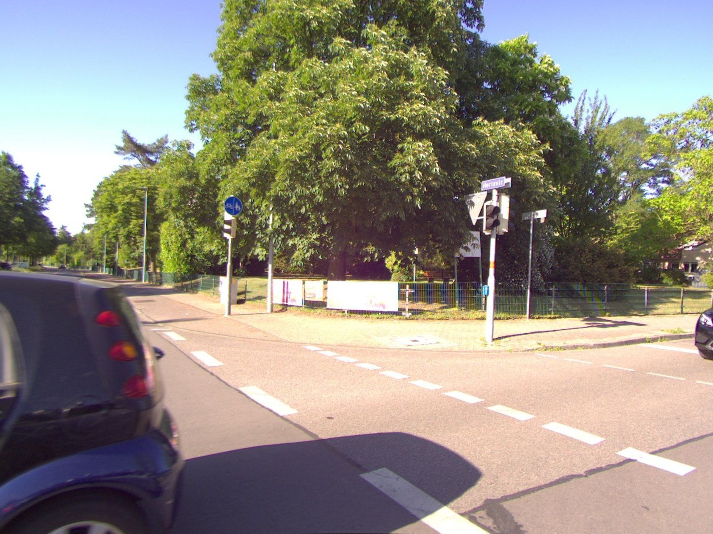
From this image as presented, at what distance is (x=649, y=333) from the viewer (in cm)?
1076

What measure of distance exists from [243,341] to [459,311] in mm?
6323

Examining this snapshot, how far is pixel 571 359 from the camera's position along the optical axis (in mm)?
7523

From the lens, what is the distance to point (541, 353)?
8019 millimetres

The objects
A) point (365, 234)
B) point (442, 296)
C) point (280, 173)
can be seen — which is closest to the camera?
point (280, 173)

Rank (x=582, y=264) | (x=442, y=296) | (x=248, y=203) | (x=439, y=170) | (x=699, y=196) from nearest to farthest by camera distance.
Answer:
(x=439, y=170)
(x=442, y=296)
(x=248, y=203)
(x=582, y=264)
(x=699, y=196)

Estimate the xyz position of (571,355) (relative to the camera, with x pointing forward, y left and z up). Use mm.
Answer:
(7937, -3895, -1540)

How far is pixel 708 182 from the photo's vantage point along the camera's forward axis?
70.0ft

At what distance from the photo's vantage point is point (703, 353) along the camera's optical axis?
27.0 feet

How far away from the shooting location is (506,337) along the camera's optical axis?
9616mm

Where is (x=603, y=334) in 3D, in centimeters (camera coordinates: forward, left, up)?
(1010, -570, -151)

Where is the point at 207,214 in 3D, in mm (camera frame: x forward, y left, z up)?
(18825, 6379, 2162)

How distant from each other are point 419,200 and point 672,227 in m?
22.0

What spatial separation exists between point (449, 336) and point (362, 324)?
7.57ft

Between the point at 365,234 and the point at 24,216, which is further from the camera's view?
the point at 24,216

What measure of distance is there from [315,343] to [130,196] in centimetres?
4512

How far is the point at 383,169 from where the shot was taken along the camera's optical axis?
1086 centimetres

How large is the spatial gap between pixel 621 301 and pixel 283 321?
44.5ft

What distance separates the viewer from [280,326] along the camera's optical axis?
1102cm

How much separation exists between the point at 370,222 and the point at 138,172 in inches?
1746

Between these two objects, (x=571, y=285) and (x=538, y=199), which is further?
(x=571, y=285)

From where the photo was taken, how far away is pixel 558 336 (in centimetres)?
960

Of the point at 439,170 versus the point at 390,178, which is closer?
the point at 390,178
